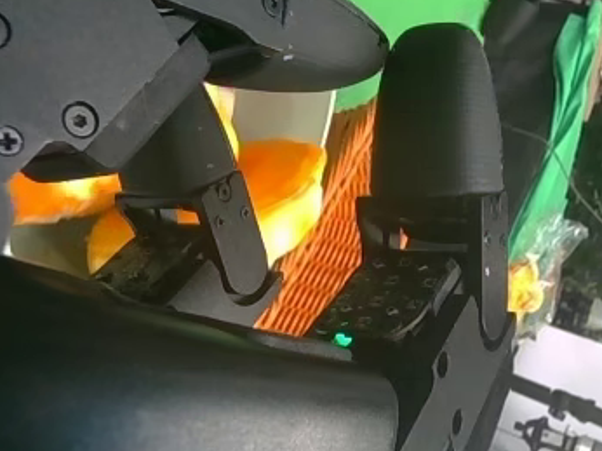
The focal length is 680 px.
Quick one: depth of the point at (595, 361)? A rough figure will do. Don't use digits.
six feet
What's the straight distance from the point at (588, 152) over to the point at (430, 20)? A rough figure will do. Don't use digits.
thirteen feet
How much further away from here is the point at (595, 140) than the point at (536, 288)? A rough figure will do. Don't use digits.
ten feet
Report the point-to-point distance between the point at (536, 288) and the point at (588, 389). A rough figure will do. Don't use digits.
three feet
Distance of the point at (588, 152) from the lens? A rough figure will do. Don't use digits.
fourteen feet
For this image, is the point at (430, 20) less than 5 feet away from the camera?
yes
